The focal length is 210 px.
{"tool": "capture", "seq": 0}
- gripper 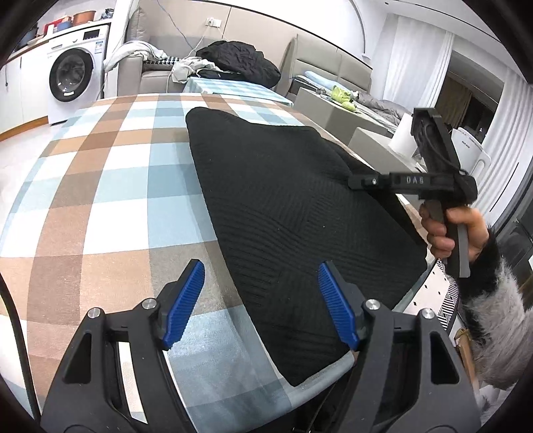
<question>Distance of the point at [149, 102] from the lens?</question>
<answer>44.8 centimetres</answer>
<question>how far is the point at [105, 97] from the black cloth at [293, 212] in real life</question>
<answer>211.3 centimetres</answer>
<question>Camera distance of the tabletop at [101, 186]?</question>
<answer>19.7 centimetres</answer>
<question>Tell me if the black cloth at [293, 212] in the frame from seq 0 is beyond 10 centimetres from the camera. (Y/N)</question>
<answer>Y</answer>
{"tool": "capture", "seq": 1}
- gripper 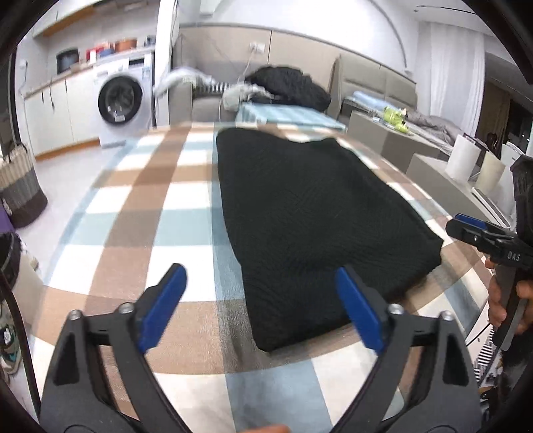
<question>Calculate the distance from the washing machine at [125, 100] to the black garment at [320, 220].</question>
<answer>218.2 centimetres</answer>
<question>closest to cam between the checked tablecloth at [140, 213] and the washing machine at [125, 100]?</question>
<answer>the checked tablecloth</answer>
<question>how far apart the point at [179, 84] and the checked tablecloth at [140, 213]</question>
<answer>172.4 centimetres</answer>
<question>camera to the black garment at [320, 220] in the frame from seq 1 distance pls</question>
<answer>25.6 centimetres</answer>
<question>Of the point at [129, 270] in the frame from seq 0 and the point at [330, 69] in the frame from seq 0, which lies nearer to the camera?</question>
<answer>the point at [129, 270] in the frame from seq 0</answer>
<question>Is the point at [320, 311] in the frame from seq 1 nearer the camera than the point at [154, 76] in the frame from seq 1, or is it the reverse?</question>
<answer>the point at [320, 311] in the frame from seq 1</answer>
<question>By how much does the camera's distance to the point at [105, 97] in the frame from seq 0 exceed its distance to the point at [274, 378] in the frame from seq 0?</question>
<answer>119.0 centimetres</answer>
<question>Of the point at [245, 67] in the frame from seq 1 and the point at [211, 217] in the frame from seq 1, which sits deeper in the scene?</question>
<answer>the point at [245, 67] in the frame from seq 1</answer>
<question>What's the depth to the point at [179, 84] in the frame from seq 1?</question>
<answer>146.8 centimetres</answer>
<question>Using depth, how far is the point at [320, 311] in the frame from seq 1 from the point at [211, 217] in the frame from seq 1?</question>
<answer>17.0 centimetres</answer>
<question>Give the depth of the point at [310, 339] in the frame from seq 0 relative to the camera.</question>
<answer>12.6 centimetres</answer>
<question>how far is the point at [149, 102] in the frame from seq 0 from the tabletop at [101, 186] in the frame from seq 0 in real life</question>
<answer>37.7 centimetres</answer>
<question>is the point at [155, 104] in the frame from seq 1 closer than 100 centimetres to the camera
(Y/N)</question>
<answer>N</answer>
